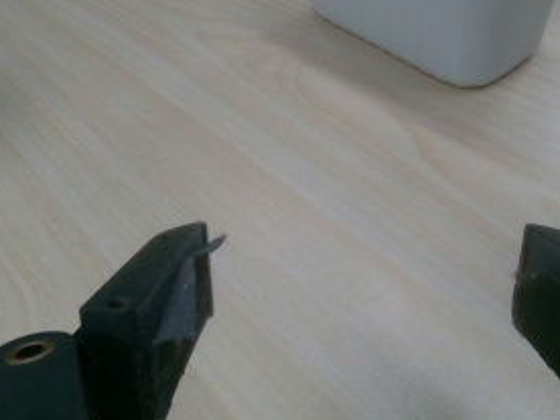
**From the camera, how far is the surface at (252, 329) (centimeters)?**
17.2 centimeters

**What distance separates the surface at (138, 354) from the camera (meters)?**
0.068 meters

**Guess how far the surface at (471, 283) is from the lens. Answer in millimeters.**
165 millimeters

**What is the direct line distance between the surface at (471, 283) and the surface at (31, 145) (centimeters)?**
24.8 centimeters

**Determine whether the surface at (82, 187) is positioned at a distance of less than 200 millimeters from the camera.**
no

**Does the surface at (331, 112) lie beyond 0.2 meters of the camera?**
yes

